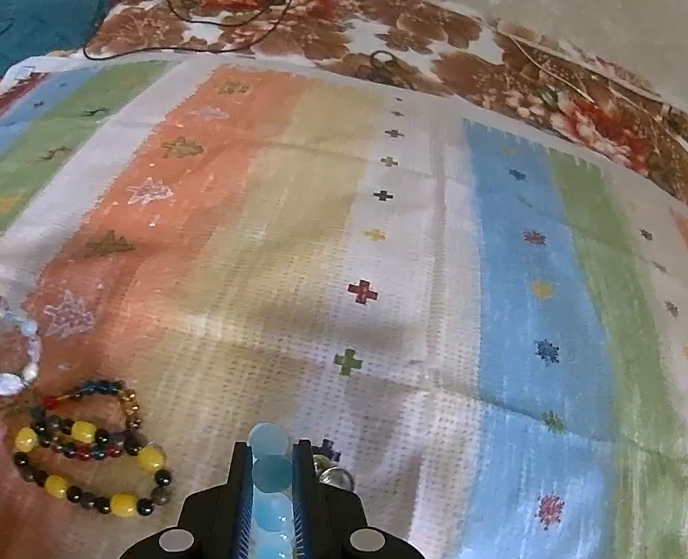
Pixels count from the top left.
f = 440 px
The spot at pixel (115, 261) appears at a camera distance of 28.8 centimetres.
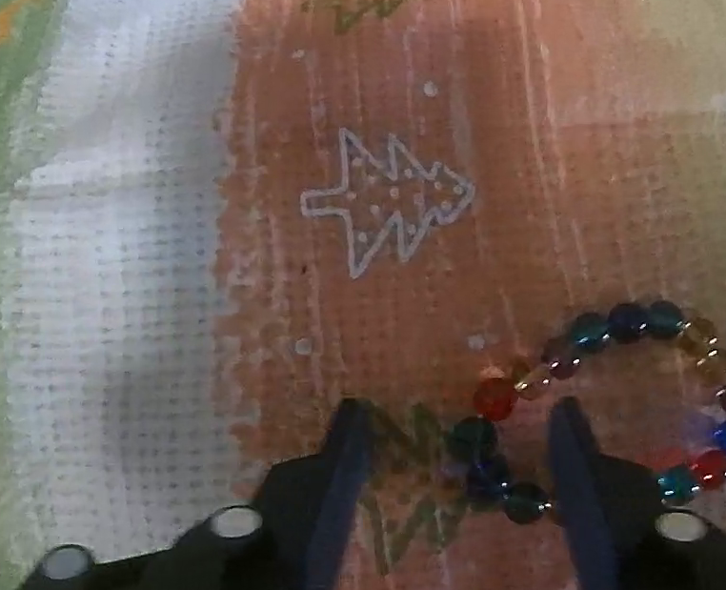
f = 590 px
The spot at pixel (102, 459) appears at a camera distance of 13.1 centimetres.
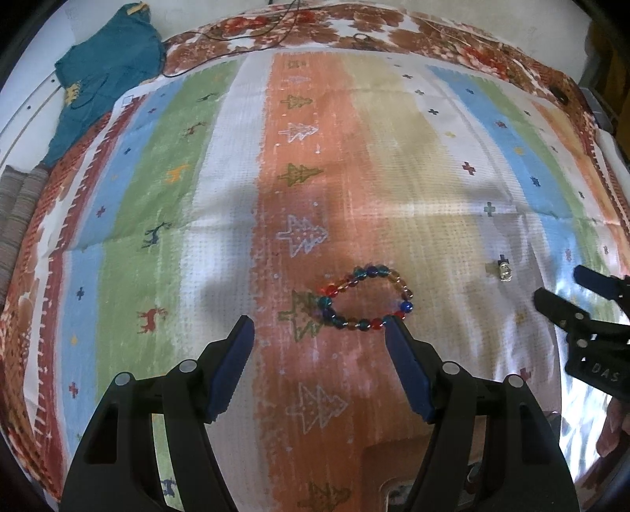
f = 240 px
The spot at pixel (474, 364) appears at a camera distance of 15.6 centimetres.
